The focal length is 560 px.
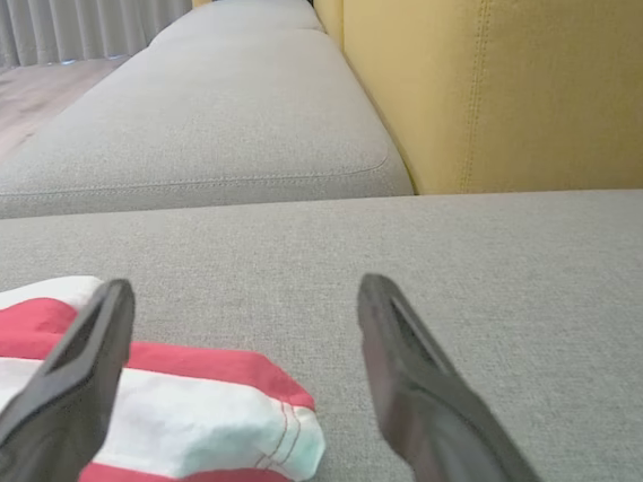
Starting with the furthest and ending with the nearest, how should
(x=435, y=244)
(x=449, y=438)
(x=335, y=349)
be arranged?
(x=435, y=244), (x=335, y=349), (x=449, y=438)

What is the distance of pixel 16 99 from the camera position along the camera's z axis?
2.639 meters

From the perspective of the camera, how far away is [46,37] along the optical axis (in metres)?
3.571

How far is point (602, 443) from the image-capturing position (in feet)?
0.795

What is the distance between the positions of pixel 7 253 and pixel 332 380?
0.278m

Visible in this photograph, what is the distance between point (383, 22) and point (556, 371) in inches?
30.48

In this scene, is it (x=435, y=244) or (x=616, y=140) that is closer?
(x=435, y=244)

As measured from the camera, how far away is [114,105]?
2.772ft

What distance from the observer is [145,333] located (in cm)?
29.7

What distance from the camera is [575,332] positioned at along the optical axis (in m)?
0.303

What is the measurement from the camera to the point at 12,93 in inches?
110.37

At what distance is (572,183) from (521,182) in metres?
0.049

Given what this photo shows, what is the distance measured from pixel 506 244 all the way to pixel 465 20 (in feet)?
0.919

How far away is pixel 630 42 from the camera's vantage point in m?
0.545

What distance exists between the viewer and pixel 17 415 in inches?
2.78

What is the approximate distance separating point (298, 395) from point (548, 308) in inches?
6.76

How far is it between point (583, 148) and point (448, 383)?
1.871 feet

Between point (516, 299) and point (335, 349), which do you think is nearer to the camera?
point (335, 349)

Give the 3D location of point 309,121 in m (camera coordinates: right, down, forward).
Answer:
(-0.018, -0.161, 0.755)

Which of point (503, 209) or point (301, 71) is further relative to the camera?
point (301, 71)

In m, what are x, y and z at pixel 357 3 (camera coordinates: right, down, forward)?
(0.076, -0.521, 1.250)

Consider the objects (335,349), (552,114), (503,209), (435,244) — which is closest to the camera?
(335,349)

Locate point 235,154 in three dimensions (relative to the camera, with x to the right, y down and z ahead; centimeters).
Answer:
(-10.5, -10.6, 67.1)
